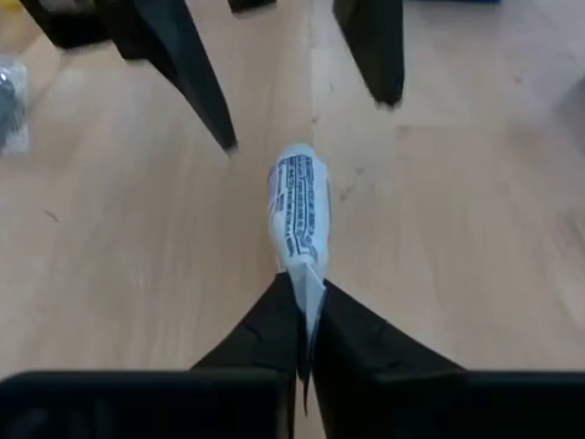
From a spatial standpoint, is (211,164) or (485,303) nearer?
(485,303)

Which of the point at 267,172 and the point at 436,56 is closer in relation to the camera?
the point at 267,172

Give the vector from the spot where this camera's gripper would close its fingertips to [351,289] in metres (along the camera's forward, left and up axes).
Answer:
(0.054, -0.023, -0.009)

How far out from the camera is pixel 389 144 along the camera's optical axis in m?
0.227

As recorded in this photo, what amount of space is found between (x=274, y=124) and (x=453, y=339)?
153mm

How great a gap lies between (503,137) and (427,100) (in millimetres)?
51

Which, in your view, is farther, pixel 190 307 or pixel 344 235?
pixel 344 235

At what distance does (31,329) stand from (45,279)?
0.079 feet

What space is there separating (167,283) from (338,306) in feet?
0.335

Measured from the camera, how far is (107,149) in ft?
0.741

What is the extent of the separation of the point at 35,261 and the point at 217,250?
0.275 ft

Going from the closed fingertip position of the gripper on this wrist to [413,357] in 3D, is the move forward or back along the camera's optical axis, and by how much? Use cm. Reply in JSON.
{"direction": "back", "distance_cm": 4.6}

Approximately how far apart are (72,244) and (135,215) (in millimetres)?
32

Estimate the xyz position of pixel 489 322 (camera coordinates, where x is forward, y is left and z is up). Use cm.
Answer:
(15.5, -7.4, -3.9)

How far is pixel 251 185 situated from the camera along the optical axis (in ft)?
0.670

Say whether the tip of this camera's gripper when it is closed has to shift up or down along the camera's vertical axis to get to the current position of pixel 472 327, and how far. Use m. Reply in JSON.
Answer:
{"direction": "down", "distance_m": 0.021}

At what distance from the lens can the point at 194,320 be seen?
6.03 inches

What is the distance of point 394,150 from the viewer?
22.4cm

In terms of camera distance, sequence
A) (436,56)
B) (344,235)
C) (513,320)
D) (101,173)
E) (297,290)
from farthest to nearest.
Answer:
(436,56)
(101,173)
(344,235)
(513,320)
(297,290)

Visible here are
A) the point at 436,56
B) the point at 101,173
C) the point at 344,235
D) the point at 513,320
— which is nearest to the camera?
the point at 513,320

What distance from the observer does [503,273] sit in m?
0.170

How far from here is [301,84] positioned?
0.271m

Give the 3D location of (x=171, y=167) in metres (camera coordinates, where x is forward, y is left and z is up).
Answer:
(0.214, 0.067, 0.028)

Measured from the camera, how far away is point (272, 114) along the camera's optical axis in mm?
248

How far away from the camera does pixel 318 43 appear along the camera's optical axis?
31.3cm

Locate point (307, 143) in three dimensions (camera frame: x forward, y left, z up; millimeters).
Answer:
(228, -8, 43)

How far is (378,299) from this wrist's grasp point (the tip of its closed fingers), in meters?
0.062
